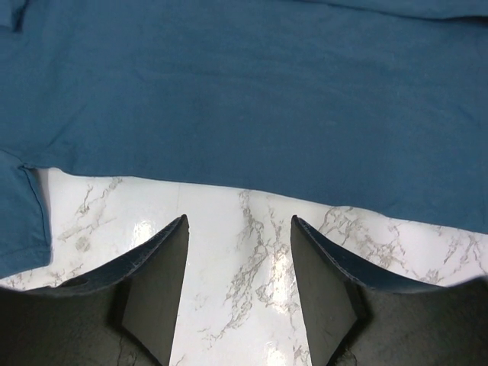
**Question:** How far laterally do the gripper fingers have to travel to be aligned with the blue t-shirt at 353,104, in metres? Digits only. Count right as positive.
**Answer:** 0.109

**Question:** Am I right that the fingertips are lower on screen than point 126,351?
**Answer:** no

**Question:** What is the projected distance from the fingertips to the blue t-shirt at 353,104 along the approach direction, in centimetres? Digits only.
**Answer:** 16.0

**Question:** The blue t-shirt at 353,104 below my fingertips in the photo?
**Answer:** no

